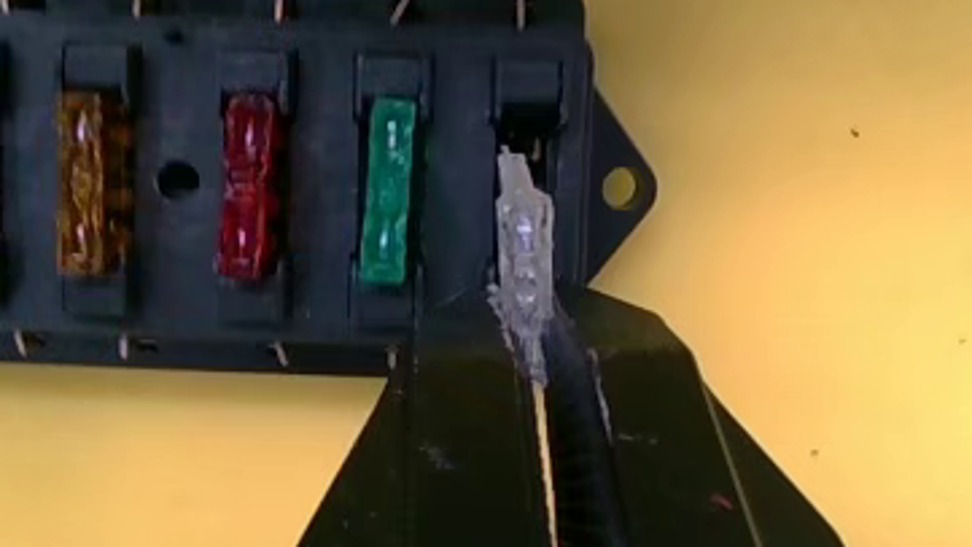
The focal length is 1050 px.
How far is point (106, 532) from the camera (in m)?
0.149
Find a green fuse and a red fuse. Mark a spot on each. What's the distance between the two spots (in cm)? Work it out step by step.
Green fuse: at (383, 265), depth ≈ 12.2 cm
Red fuse: at (251, 211), depth ≈ 12.2 cm
Offset in the image plane ≈ 1.7 cm
Depth offset = 12.2 − 12.2 = 0.0 cm
Straight-line distance = √(offset in the image plane² + depth offset²) = √(1.7² + 0.0²) = 1.7 cm
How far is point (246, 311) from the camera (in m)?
0.126
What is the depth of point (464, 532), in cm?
6.4
